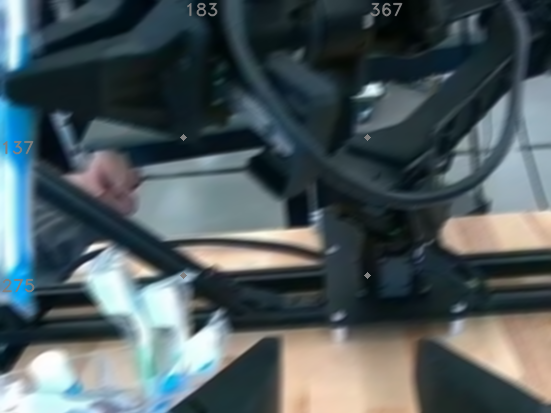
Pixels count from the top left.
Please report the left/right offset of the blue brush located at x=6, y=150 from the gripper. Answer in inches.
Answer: left 5.1 inches
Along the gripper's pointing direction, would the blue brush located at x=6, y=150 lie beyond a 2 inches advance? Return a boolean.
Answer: true
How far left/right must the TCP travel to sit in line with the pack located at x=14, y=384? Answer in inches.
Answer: left 7.5 inches
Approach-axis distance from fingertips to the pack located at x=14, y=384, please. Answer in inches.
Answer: 6.7 inches
